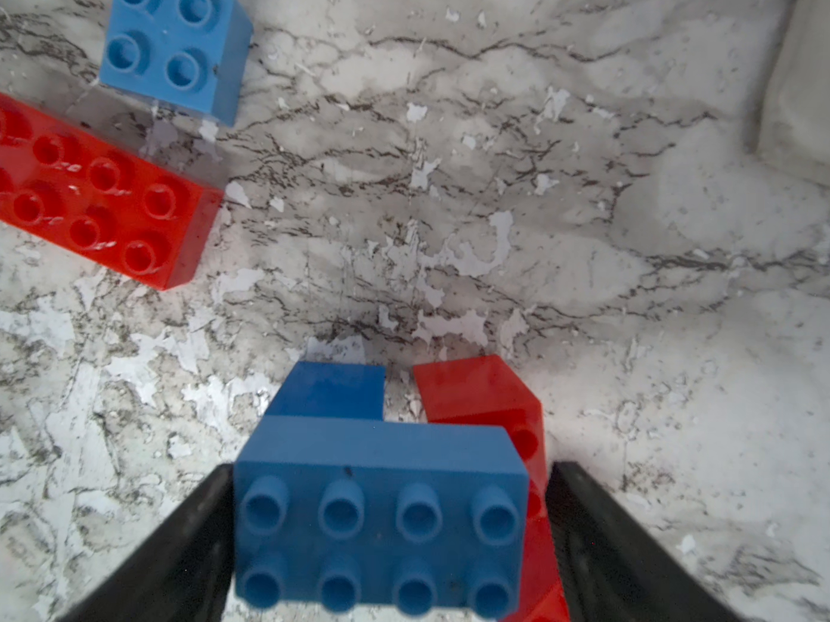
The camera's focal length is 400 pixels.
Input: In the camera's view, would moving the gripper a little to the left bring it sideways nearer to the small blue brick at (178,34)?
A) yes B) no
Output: A
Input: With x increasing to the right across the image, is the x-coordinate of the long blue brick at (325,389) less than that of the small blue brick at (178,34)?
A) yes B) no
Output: B
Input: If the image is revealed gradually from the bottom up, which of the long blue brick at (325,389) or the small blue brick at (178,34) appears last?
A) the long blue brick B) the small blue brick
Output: B
